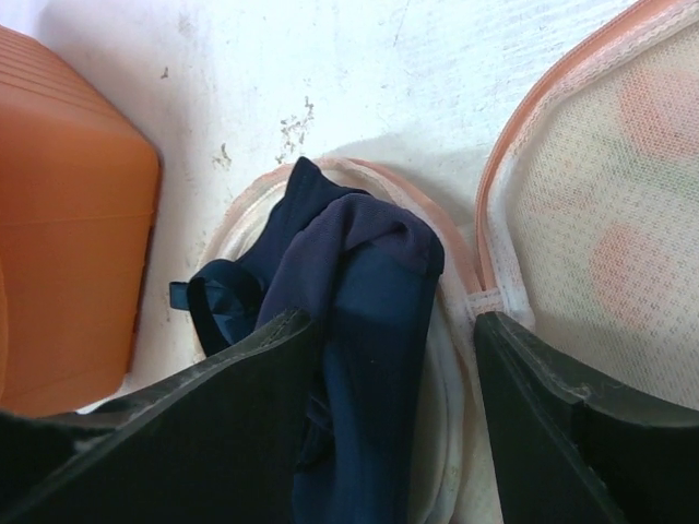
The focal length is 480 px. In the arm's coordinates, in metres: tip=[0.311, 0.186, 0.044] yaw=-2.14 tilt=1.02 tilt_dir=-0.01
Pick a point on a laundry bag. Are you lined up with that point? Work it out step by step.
Laundry bag: pixel (668, 250)
Spot straight below the gripper: (394, 319)
Error right in the image ≈ 0.070 m
Error up in the image ≈ 0.022 m
Image right, in the arm's axes = (cos(yaw), sin(yaw)) = (cos(-2.14), sin(-2.14)) = (-0.539, -0.842)
Image up, in the arm's axes = (-sin(yaw), cos(yaw)) = (0.842, -0.539)
Move = error right × image right + error up × image up = 0.070 × (-0.539, -0.842) + 0.022 × (0.842, -0.539) = (-0.019, -0.071) m
New position = tip + move = (0.311, 0.186) + (-0.019, -0.071) = (0.292, 0.115) m
Distance to move = √((-0.019)² + (-0.071)²) = 0.073 m
Lined up (within 0.02 m)? 0.073 ≥ 0.02, so no
